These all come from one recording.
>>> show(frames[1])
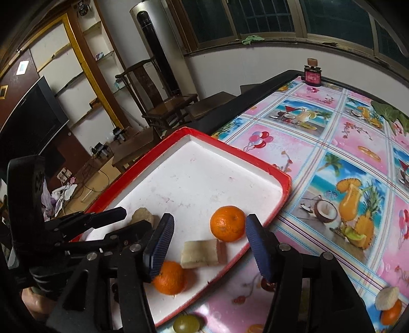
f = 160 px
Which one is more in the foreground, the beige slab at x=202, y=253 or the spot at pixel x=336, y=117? The beige slab at x=202, y=253
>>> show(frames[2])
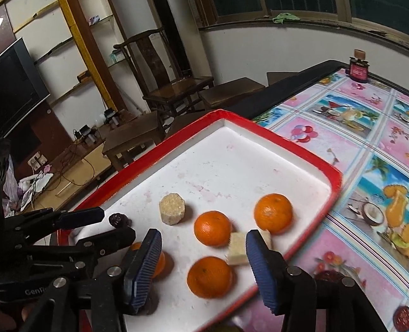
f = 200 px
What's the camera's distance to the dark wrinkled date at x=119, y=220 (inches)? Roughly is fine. 8 inches
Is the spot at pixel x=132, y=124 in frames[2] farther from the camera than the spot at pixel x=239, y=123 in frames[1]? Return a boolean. True
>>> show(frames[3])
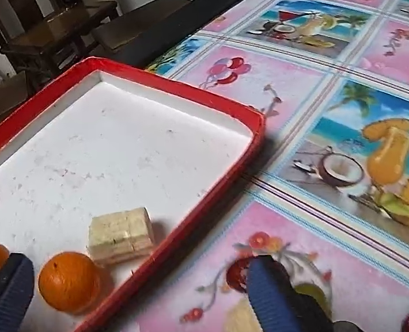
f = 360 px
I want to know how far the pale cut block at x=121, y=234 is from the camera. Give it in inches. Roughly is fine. 8 inches
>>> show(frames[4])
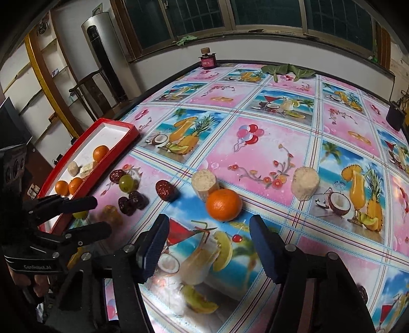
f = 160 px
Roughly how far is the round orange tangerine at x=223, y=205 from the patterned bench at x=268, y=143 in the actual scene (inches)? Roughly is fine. 5 inches
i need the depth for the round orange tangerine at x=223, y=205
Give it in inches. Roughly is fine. 5 inches
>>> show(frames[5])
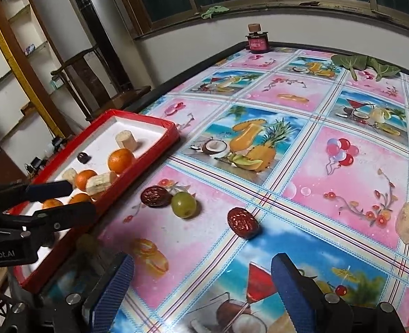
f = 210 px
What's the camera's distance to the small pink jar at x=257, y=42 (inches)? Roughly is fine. 20 inches
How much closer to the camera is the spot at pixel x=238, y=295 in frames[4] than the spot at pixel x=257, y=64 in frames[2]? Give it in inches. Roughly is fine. 55 inches
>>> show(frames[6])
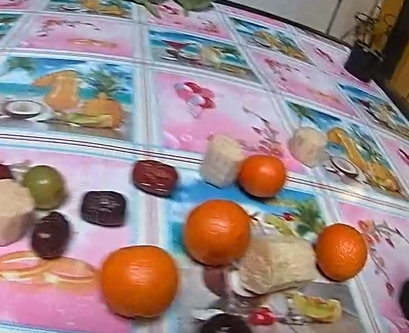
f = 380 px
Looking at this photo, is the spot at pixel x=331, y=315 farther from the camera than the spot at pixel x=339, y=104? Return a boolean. False
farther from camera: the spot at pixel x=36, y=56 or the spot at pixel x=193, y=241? The spot at pixel x=36, y=56
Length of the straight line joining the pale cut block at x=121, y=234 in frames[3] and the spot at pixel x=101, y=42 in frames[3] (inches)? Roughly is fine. 44 inches
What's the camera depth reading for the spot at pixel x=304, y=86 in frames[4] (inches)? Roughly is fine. 12 inches
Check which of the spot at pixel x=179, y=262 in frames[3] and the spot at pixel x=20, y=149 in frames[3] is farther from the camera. The spot at pixel x=20, y=149 in frames[3]
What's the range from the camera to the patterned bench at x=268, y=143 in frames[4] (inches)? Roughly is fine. 8 inches
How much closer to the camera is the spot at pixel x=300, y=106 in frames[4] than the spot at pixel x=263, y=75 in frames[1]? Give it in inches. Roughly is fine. 35 inches
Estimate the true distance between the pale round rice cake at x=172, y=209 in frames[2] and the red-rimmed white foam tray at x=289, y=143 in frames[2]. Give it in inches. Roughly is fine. 6 inches
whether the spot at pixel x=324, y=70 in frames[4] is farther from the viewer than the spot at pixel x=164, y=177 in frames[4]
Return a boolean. True
